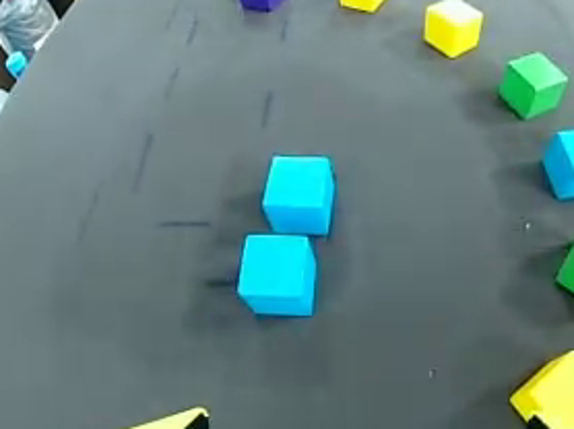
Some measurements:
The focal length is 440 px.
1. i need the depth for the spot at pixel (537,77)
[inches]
9.0 inches
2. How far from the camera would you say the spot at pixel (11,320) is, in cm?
24.9 centimetres
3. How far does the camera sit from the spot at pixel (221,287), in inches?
9.1 inches
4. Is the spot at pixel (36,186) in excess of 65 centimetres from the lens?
no
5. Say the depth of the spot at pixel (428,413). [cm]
17.7 centimetres
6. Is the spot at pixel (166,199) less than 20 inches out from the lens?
yes
